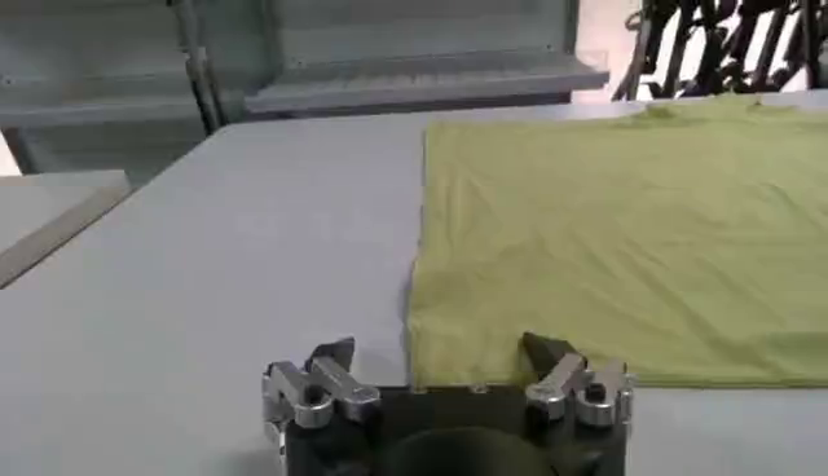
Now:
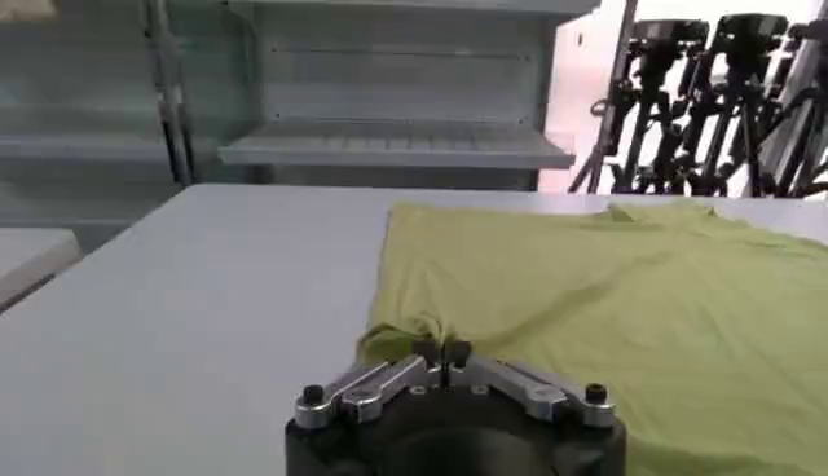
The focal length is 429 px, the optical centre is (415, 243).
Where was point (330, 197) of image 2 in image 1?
[362, 124]
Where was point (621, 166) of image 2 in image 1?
[660, 83]
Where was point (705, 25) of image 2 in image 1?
out of view
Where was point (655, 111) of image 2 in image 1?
[698, 16]
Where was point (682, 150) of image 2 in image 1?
[729, 59]
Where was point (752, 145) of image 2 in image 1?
[812, 46]
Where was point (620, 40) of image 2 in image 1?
out of view
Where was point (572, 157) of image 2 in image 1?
[606, 74]
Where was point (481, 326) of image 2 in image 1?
[525, 216]
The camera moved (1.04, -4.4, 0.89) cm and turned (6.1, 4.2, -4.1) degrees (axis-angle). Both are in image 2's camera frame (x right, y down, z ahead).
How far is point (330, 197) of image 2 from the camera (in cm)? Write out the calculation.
In image 1: (362, 124)
Lens distortion: small
Without the rotation = (362, 124) rotated by (-6.1, -4.2, 4.1) degrees = (338, 166)
Disparity in y = 166 - 197 = -31 px
Pixels from centre = 166 - 243 = -77 px
Depth = (focal length * move down - pixels from centre * move ahead) / disparity = (429 * (-4.4) - (-77) * 0.89) / (-31) = (-1887.6 - (-68.53)) / (-31) = -1819.07 / (-31) = 58.7 cm
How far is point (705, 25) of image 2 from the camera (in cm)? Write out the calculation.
In image 1: out of view, so can't triangulate
Depth: about 99.9 cm
